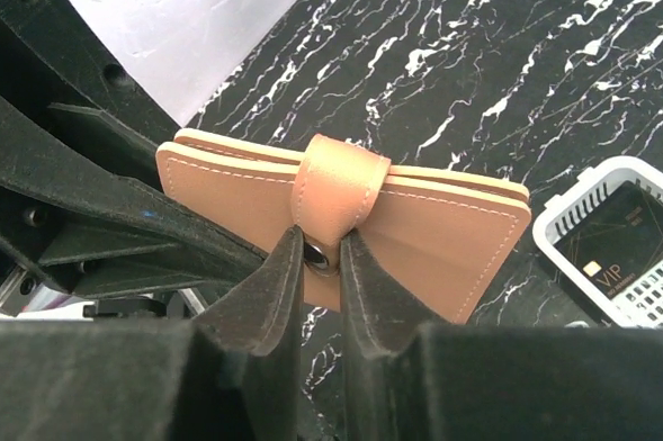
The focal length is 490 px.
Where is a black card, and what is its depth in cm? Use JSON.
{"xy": [630, 232], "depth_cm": 38.5}
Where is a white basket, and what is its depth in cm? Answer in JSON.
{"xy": [654, 303], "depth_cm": 36.8}
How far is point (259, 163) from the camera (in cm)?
13.0
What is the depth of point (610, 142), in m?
0.443
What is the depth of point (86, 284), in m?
0.169
